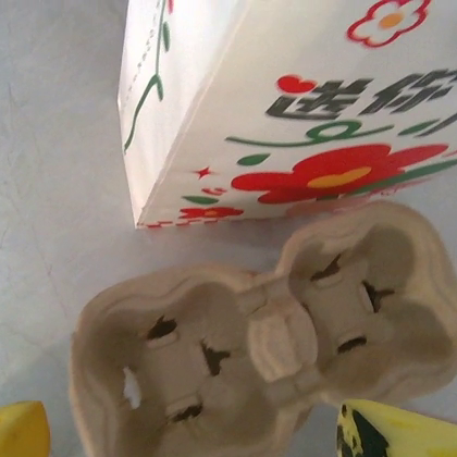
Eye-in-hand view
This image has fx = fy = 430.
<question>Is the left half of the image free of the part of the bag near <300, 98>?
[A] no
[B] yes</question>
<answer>[B] yes</answer>
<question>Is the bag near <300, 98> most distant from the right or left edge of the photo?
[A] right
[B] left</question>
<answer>[B] left</answer>
